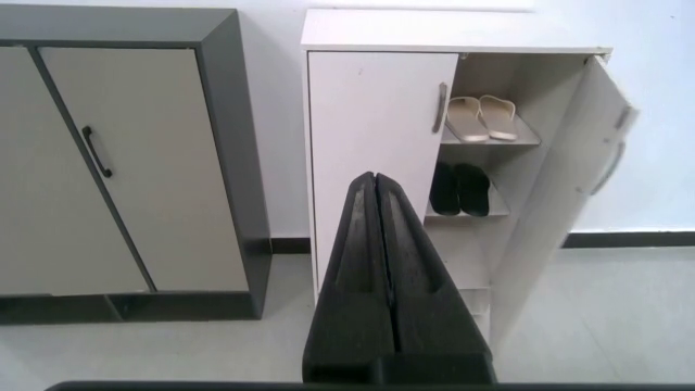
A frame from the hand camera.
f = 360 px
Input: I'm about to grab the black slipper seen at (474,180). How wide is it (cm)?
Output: To fit around the black slipper seen at (474,180), the fingers should spread 7.4 centimeters.
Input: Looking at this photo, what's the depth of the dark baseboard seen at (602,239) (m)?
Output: Measured from the camera, the dark baseboard seen at (602,239) is 1.228 meters away.
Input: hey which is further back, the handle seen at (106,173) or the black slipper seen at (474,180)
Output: Of the handle seen at (106,173) and the black slipper seen at (474,180), the more distant from the viewpoint is the black slipper.
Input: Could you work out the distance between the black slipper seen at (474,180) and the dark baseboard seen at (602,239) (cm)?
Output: The real-world distance between the black slipper seen at (474,180) and the dark baseboard seen at (602,239) is approximately 66.9 centimeters.
